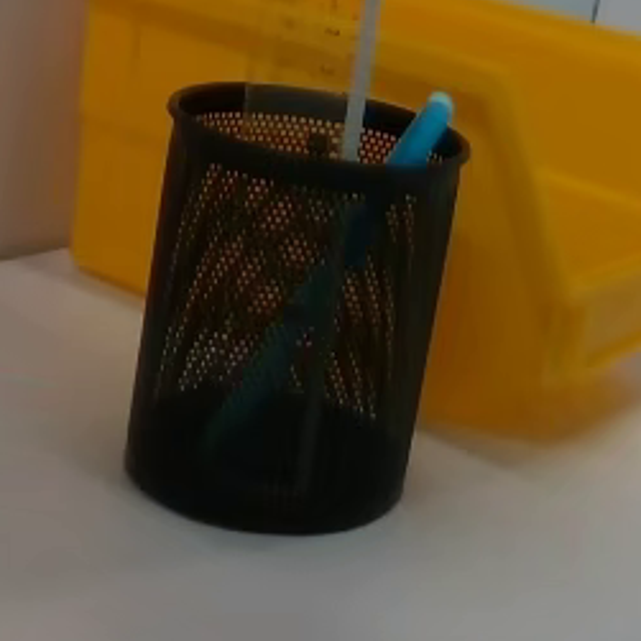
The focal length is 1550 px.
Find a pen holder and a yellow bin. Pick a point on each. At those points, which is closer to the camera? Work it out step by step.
Pen holder: at (297, 259), depth: about 39.6 cm
Yellow bin: at (596, 213), depth: about 59.1 cm
Depths: 39.6 < 59.1
Answer: pen holder
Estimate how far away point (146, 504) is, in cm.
41.7
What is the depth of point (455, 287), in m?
0.484
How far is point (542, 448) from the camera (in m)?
0.503
